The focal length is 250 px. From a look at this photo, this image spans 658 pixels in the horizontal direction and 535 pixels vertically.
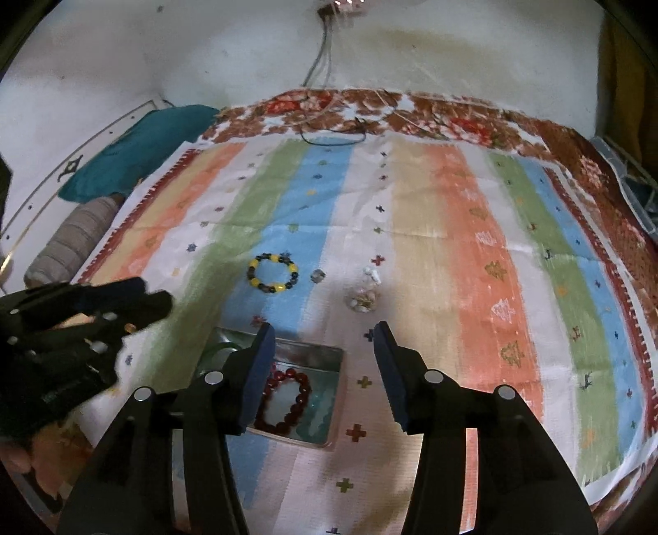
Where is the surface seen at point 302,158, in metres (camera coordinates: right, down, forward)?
(-0.061, -0.269, 0.572)

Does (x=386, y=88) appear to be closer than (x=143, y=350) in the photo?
No

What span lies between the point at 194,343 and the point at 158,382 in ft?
0.250

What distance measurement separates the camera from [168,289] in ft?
1.141

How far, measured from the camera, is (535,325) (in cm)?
25.3

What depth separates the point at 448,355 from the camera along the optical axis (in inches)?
9.86

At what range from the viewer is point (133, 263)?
400mm

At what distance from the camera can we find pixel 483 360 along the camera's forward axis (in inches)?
9.42

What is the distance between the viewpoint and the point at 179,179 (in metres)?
0.606

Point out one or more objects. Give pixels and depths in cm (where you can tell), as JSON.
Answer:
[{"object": "striped cloth", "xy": [473, 247], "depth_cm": 34.7}, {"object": "red bead bracelet", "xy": [284, 399]}, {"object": "metal tray", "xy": [333, 362], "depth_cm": 23.3}]

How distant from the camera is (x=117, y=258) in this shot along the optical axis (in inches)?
16.43

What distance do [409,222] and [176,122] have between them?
90.8cm

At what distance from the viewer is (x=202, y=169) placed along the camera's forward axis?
61.6 cm

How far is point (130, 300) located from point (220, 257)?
26.7cm

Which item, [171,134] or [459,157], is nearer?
[459,157]

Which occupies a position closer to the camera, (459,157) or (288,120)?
(459,157)

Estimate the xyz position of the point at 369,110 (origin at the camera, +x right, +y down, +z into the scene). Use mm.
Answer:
(137, -527, 718)
